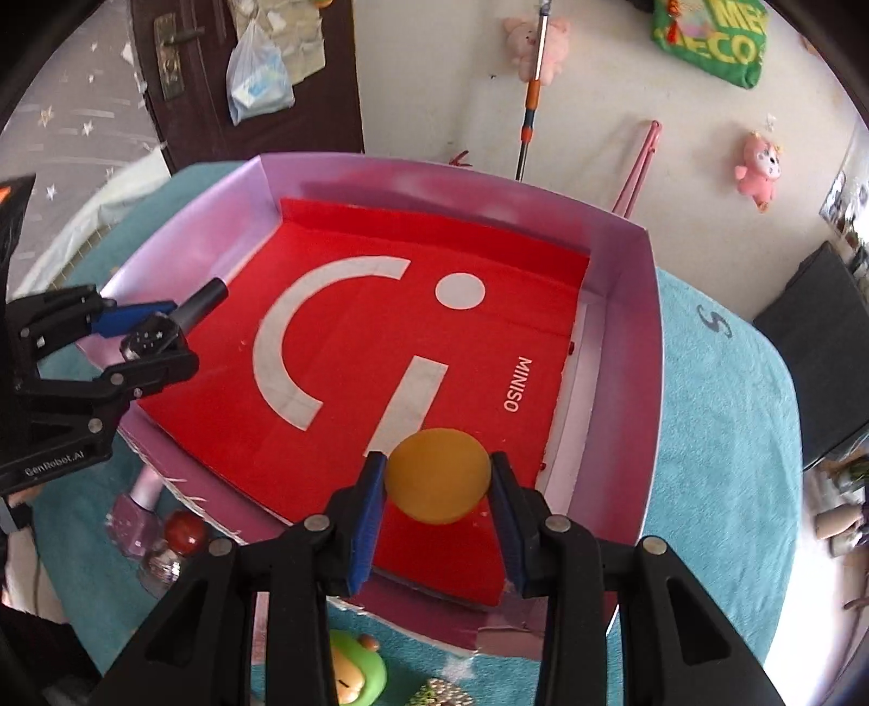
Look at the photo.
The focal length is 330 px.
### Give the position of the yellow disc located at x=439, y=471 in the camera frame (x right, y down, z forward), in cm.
(0.1, 3.2, 10.9)

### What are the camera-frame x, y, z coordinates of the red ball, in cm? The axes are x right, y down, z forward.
(-12.3, 7.7, 11.6)

